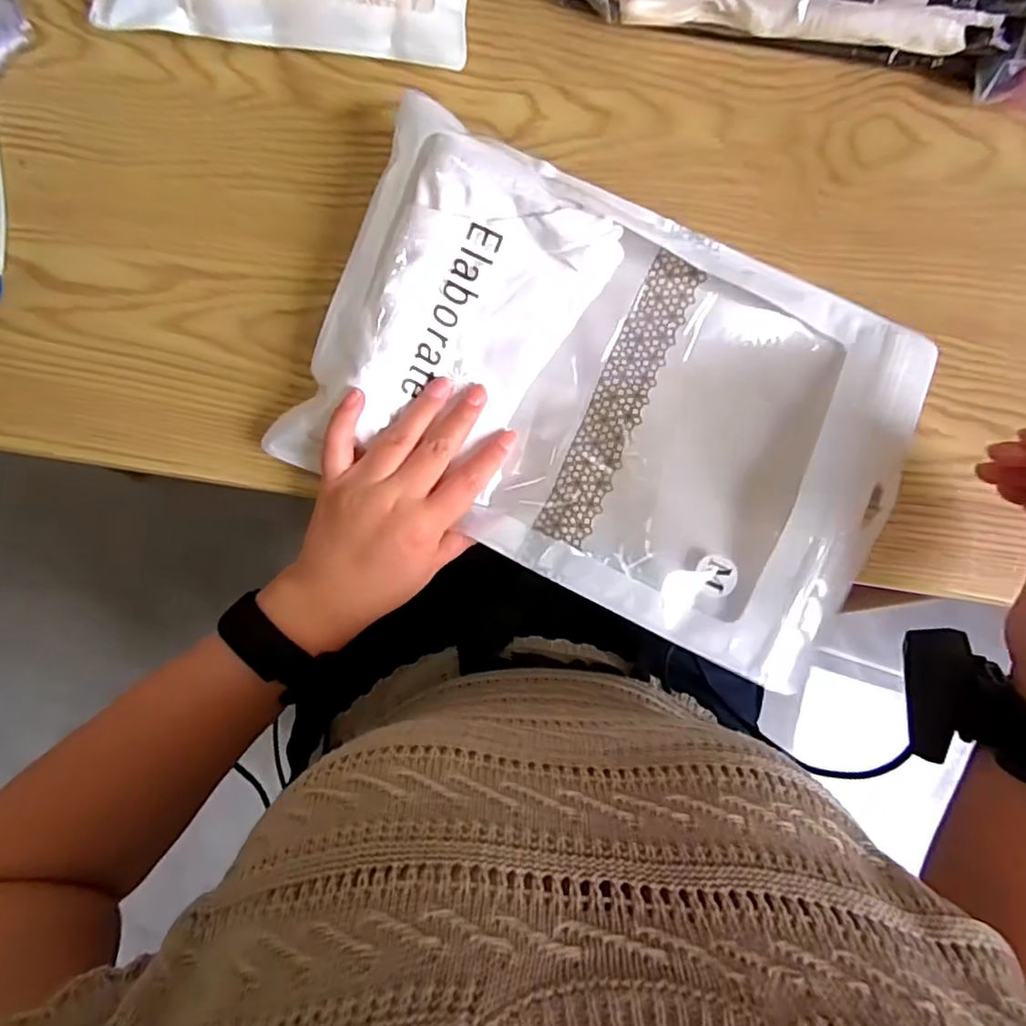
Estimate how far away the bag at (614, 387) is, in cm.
36.2
